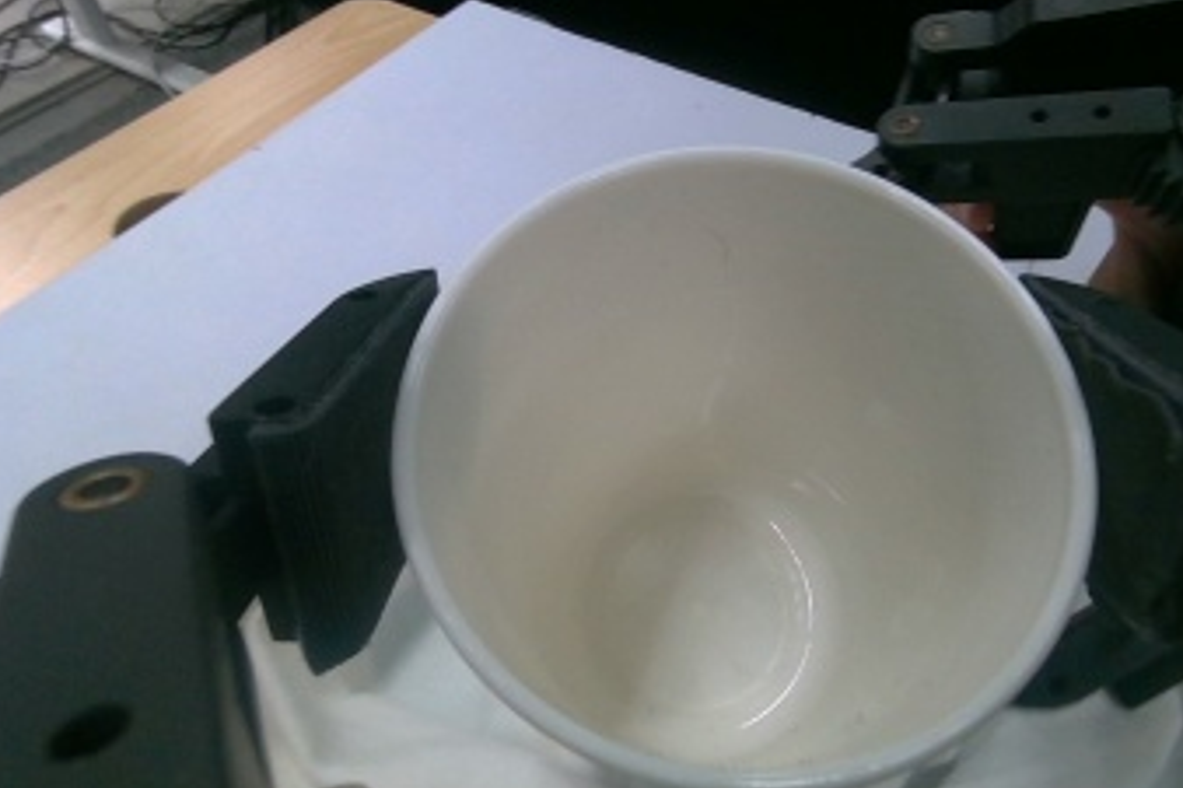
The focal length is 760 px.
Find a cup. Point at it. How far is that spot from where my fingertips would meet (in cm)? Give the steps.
Where the fingertips would meet: pixel (705, 359), depth ≈ 10.8 cm
Cup: pixel (736, 481), depth ≈ 13.2 cm
Ahead = object depth − fingertip depth = 13.2 − 10.8 = 2.4 cm
Right of the fingertips ≈ 0.7 cm
Down from the fingertips ≈ 2.0 cm
Distance = √(ahead² + right² + down²) = √(2.4² + 0.7² + 2.0²) = 3.2 cm
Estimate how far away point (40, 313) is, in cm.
32.1
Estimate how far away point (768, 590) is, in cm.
12.5
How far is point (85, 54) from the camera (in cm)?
151.8
